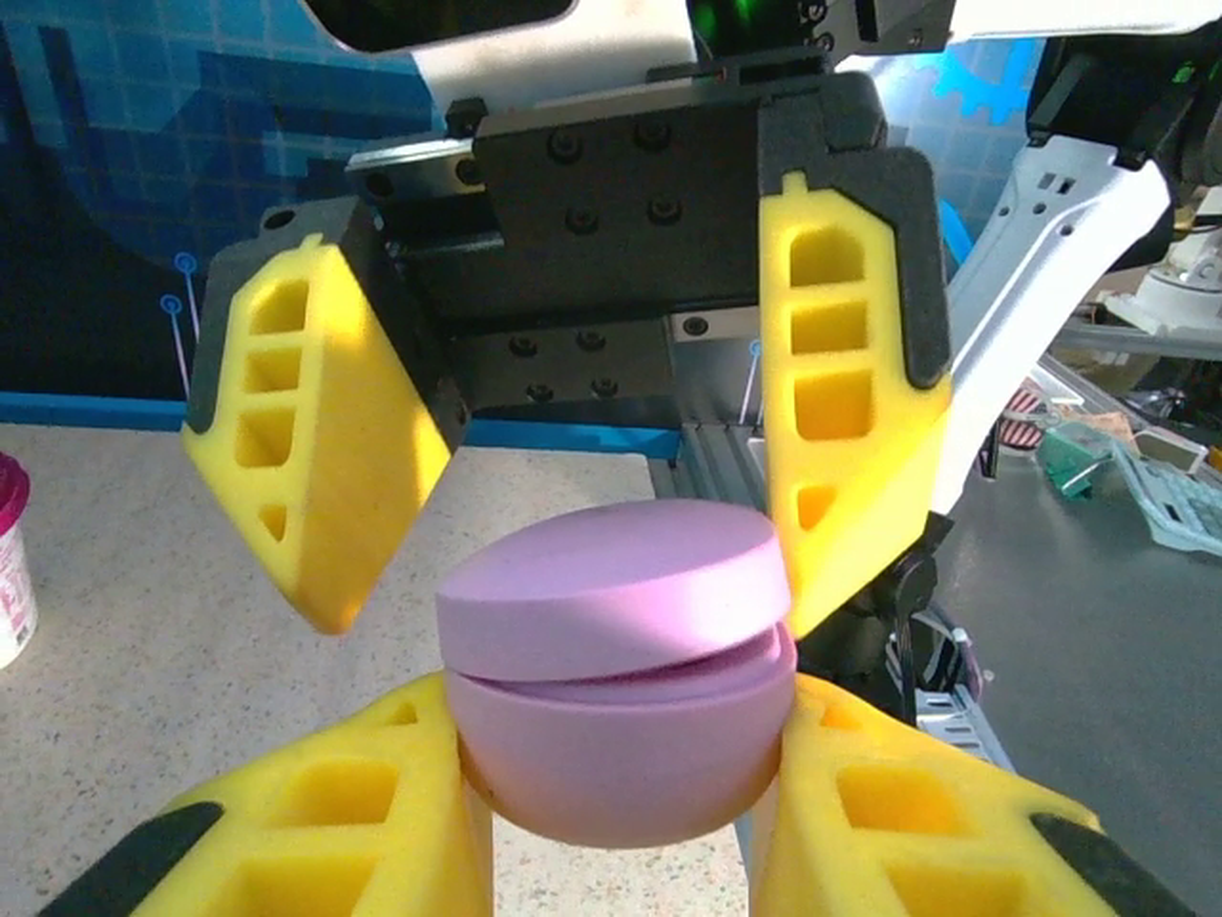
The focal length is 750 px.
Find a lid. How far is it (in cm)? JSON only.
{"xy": [625, 587], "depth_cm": 6.7}
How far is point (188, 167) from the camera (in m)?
0.592
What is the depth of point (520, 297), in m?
0.161
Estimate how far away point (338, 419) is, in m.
0.124
